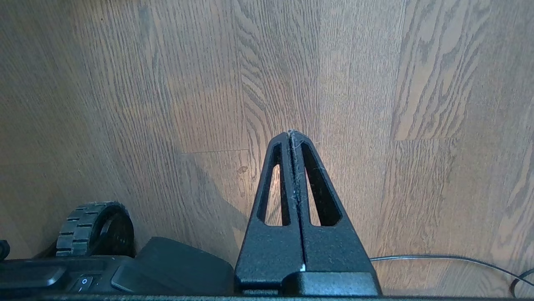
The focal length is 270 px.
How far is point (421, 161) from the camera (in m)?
0.479
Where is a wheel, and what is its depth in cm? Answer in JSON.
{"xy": [97, 229], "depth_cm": 44.1}
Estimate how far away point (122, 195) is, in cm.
52.4
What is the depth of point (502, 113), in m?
0.448
